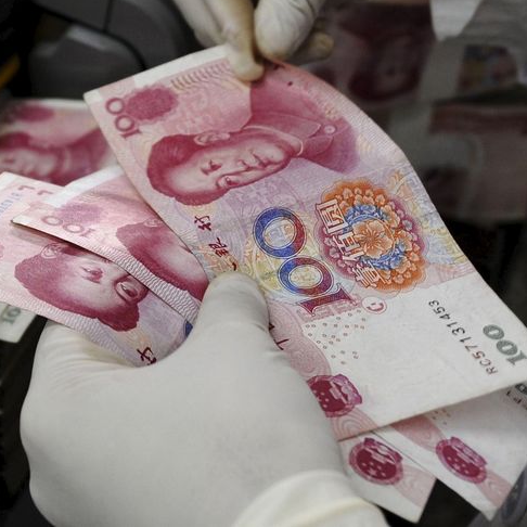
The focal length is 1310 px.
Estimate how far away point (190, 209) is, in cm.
40.6
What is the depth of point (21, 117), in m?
0.52
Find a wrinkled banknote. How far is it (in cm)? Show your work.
Pixel: (320, 234)
Edges: (138, 75), (492, 390)
Size in the image = sqrt((492 - 138)**2 + (390 - 75)**2) = 474 px
Physical size ~ 14.7 cm
Distance = focal length * physical size / size in the image = 1310 * 14.7 / 474 = 40.6 cm
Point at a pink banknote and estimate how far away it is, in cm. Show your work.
Pixel: (461, 420)
Edges: (49, 198), (517, 476)
Size in the image = sqrt((517 - 49)**2 + (476 - 198)**2) = 544 px
Physical size ~ 15.8 cm
Distance = focal length * physical size / size in the image = 1310 * 15.8 / 544 = 38.0 cm
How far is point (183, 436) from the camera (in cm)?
33.7
